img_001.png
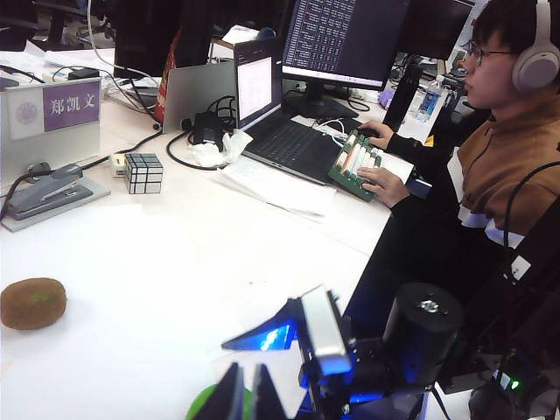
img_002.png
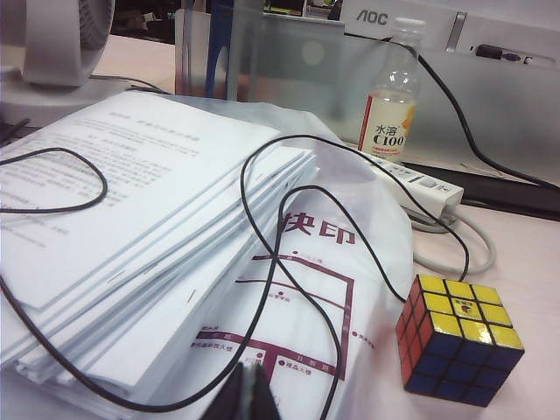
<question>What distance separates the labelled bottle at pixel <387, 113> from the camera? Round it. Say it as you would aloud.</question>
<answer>Fifty-two centimetres.</answer>
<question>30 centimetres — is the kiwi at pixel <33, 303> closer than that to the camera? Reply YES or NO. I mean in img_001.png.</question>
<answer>NO.</answer>
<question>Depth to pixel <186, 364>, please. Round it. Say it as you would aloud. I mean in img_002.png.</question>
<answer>Twenty-three centimetres.</answer>
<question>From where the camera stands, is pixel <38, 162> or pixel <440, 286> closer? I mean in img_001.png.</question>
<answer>Pixel <38, 162>.</answer>
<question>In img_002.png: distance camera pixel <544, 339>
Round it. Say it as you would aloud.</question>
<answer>Thirty-three centimetres.</answer>
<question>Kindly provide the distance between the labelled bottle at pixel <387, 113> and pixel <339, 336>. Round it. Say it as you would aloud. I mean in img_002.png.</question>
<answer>Thirty-four centimetres.</answer>
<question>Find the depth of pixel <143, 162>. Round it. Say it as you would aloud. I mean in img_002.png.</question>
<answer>Thirty-three centimetres.</answer>
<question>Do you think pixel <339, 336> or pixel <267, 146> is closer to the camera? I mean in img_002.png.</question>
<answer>Pixel <339, 336>.</answer>
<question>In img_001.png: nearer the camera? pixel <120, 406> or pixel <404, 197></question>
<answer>Pixel <120, 406>.</answer>
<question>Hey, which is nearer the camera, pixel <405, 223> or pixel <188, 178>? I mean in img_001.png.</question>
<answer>Pixel <188, 178>.</answer>
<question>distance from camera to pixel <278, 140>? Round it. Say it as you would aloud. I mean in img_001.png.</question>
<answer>One hundred fifteen centimetres.</answer>
